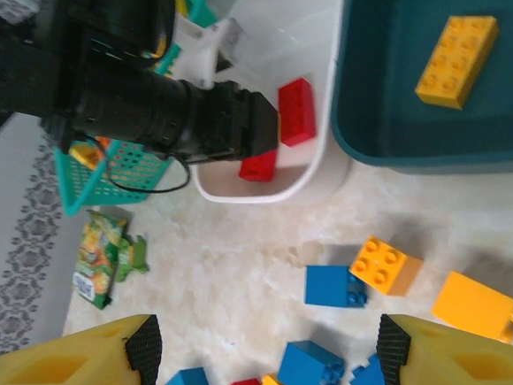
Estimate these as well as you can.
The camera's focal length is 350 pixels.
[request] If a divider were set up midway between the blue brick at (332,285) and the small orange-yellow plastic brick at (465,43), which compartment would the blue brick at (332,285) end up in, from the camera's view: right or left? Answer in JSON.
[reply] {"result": "left"}
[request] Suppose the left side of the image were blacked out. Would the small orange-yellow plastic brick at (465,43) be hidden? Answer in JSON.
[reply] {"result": "no"}
